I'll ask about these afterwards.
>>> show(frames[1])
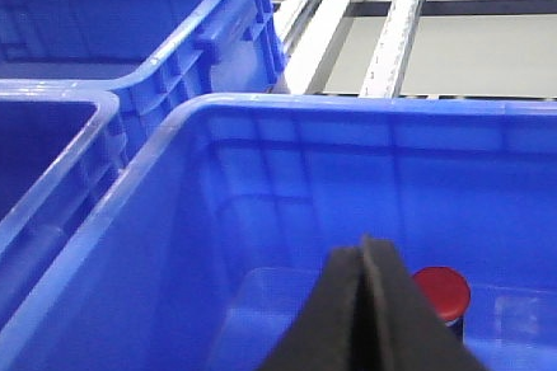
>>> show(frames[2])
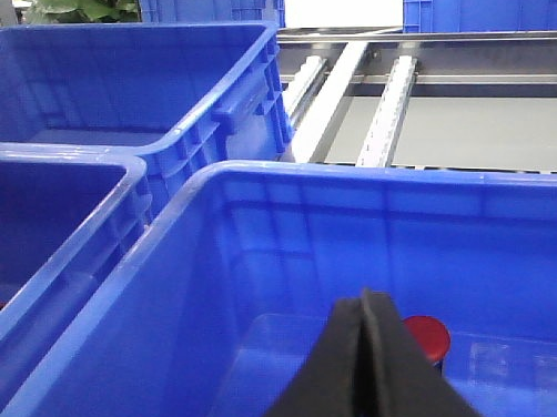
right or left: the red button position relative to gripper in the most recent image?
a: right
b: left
a
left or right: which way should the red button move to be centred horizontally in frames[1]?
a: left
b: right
a
